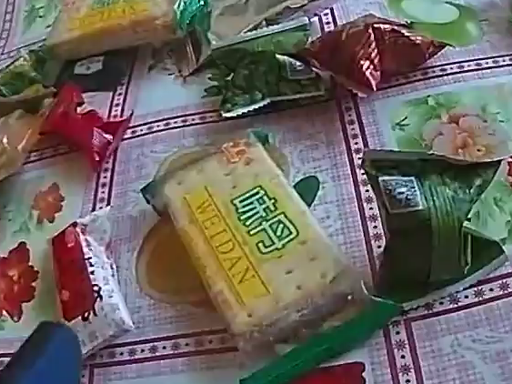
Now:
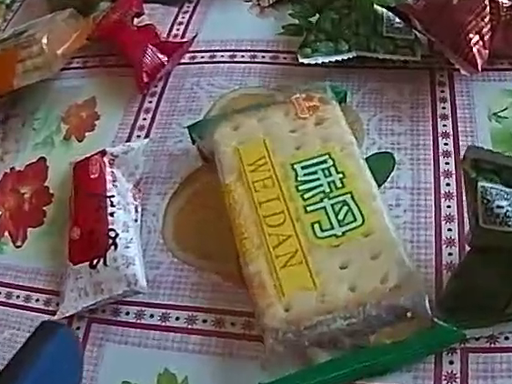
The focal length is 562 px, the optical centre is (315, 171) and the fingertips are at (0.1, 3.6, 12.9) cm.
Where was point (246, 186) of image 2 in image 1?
[198, 226]
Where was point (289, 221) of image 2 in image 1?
[237, 245]
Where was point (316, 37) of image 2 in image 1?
[233, 93]
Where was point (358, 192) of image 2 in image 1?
[290, 211]
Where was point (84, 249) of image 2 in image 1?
[74, 307]
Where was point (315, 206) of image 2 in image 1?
[256, 229]
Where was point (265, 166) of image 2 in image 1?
[209, 207]
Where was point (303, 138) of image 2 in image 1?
[237, 178]
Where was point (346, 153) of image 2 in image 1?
[274, 182]
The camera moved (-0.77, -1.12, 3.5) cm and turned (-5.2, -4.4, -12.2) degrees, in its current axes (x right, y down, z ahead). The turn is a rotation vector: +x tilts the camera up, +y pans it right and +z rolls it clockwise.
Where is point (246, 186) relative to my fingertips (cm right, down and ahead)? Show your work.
Match in image 1: (198, 226)
Lens distortion: small
Without the rotation = (198, 226) rotated by (5.2, 4.4, 12.2) degrees = (239, 154)
Parallax in y = 154 - 186 = -32 px
Pixels from centre = 154 - 171 = -17 px
Depth = (focal length * move down - pixels from centre * move ahead) / parallax = (562 * (-1.12) - (-17) * 3.5) / (-32) = (-629.44 - (-59.5)) / (-32) = -569.94 / (-32) = 17.8 cm
Right of the camera = (x - centre x) * depth / focal length = (246 - 315) * 17.8 / 562 = -2.2 cm
Down from the camera = (y - centre y) * depth / focal length = (186 - 171) * 17.8 / 562 = 0.5 cm
From the fingertips = (right, down, depth) - fingertips = (-2.2, 0.5, 17.8) - (0.1, 3.6, 12.9) = (-2.3, -3.1, 4.9) cm
If I closed now, would that point be between the fingertips? no
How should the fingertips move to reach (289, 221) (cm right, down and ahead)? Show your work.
Match in image 1: (237, 245)
Lens distortion: small
Without the rotation = (237, 245) rotated by (5.2, 4.4, 12.2) degrees = (272, 180)
Parallax in y = 180 - 221 = -41 px
Pixels from centre = 180 - 171 = 9 px
Depth = (focal length * move down - pixels from centre * move ahead) / parallax = (562 * (-1.12) - 9 * 3.5) / (-41) = (-629.44 - 31.5) / (-41) = -660.94 / (-41) = 16.1 cm
Right of the camera = (x - centre x) * depth / focal length = (289 - 315) * 16.1 / 562 = -0.7 cm
Down from the camera = (y - centre y) * depth / focal length = (221 - 171) * 16.1 / 562 = 1.4 cm
From the fingertips = (right, down, depth) - fingertips = (-0.7, 1.4, 16.1) - (0.1, 3.6, 12.9) = (-0.8, -2.2, 3.2) cm
If I closed now, would that point be between the fingertips? no
